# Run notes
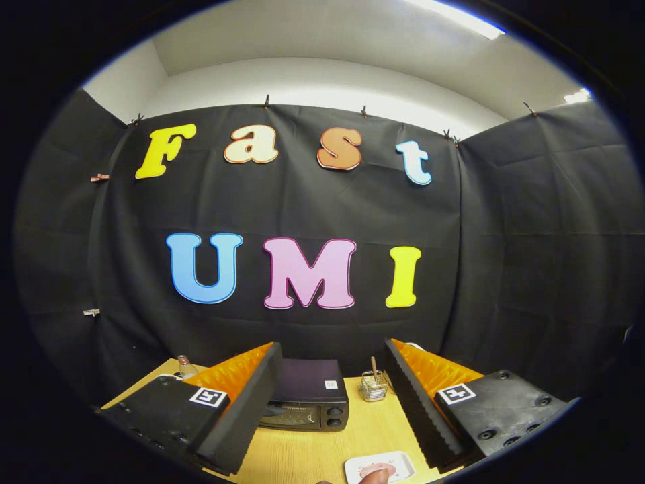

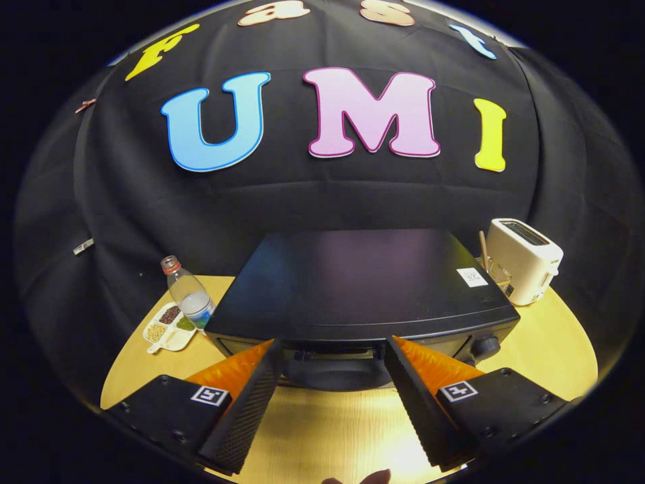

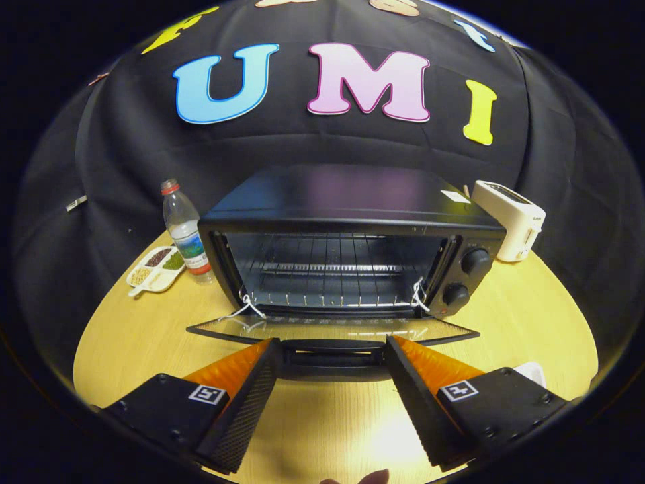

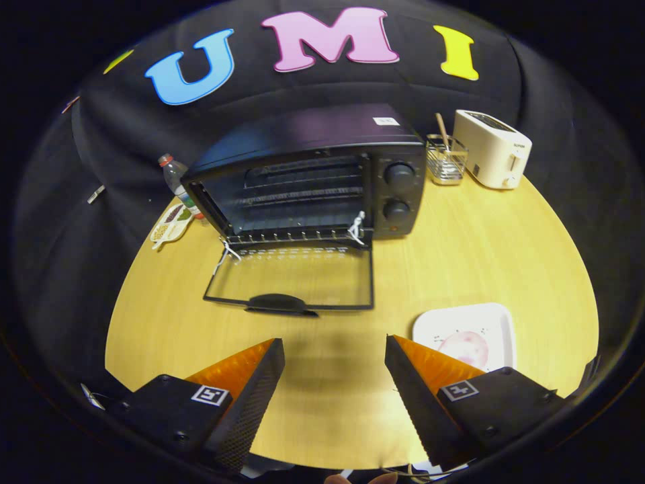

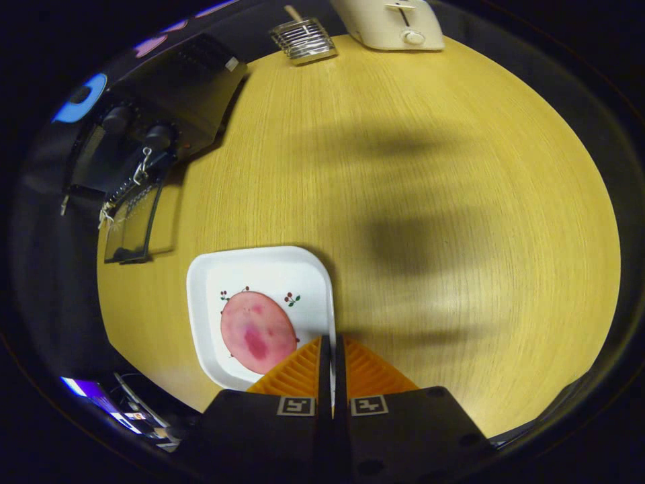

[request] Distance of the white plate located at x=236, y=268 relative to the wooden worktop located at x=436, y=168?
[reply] around 0.190 m
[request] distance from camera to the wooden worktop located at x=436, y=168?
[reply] around 0.139 m
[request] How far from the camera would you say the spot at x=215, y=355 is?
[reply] around 0.184 m
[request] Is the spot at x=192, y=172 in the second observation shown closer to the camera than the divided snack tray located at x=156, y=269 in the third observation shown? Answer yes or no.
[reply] no
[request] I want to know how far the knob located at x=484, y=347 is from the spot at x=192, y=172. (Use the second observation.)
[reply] around 0.738 m
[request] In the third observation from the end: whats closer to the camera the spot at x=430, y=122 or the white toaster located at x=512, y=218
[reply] the white toaster located at x=512, y=218
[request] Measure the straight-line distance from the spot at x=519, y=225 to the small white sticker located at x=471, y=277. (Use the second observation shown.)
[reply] around 0.409 m
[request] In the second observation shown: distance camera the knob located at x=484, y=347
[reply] around 0.157 m
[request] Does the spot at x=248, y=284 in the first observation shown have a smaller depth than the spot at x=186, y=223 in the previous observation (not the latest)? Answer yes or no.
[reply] no
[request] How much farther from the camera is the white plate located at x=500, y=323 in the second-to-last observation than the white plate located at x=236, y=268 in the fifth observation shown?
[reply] 0.031 m
